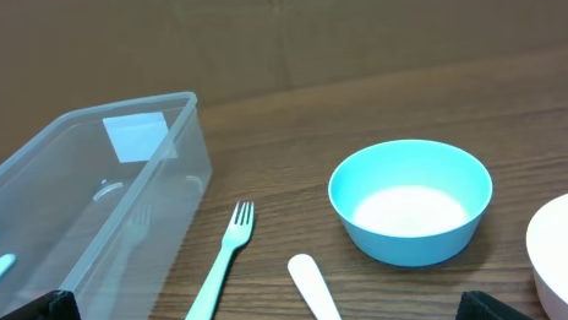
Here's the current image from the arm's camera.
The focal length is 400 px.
please estimate depth for pixel [365, 247]
In cm, please. Answer: Approximately 31.0 cm.
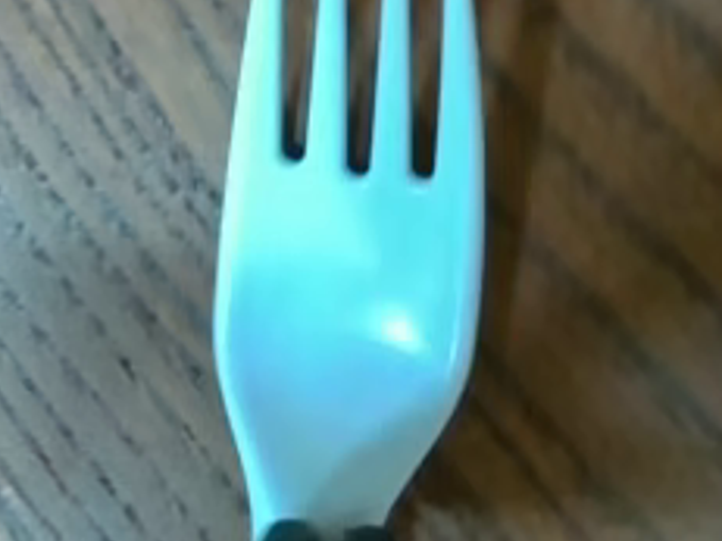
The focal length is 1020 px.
please estimate depth for pixel [401, 467]
In cm, please. Answer: Approximately 10.2 cm.
